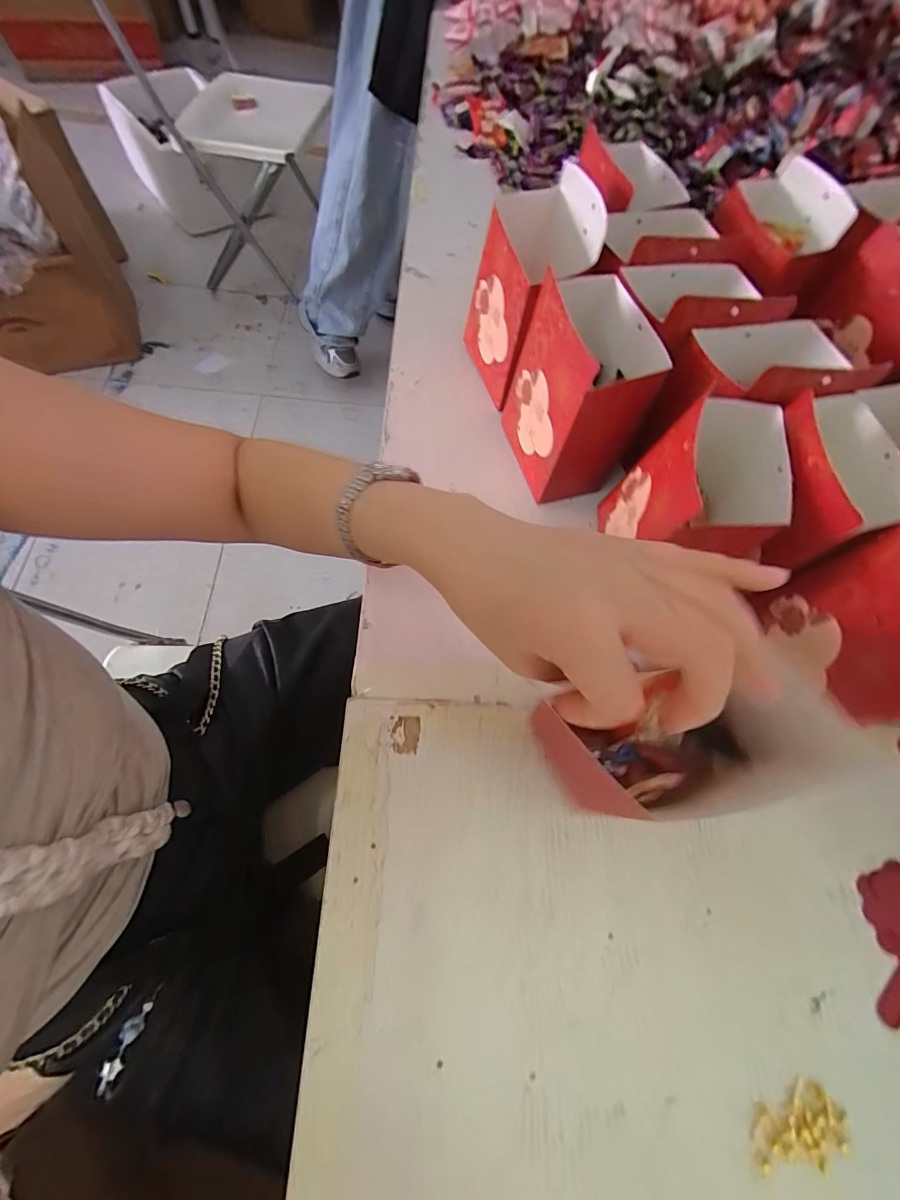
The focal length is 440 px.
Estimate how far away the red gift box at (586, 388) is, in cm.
34.5
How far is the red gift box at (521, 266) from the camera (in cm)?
39.7
